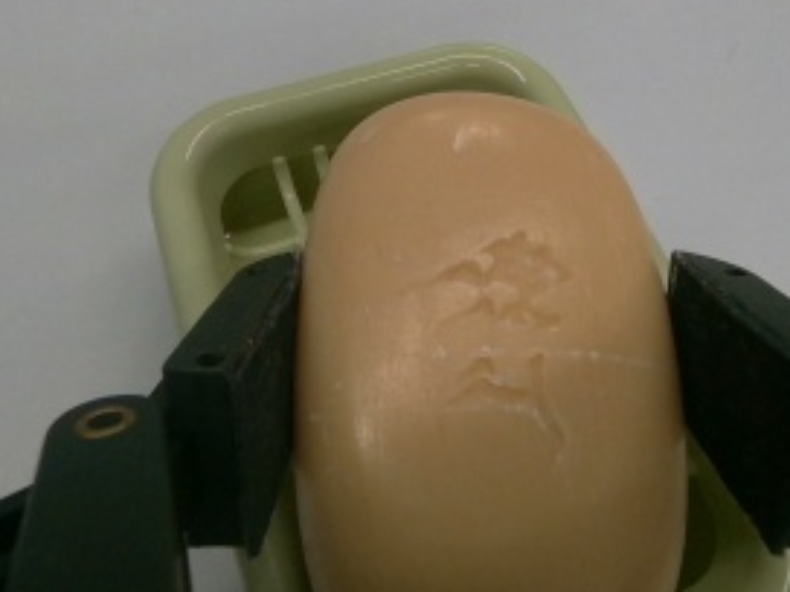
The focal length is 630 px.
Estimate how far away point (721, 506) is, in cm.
8.9
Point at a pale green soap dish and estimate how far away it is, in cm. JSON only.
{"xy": [242, 155], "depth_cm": 12.6}
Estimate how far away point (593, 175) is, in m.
0.09
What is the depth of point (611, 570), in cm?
7.4
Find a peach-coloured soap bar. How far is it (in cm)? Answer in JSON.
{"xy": [492, 454], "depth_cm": 7.5}
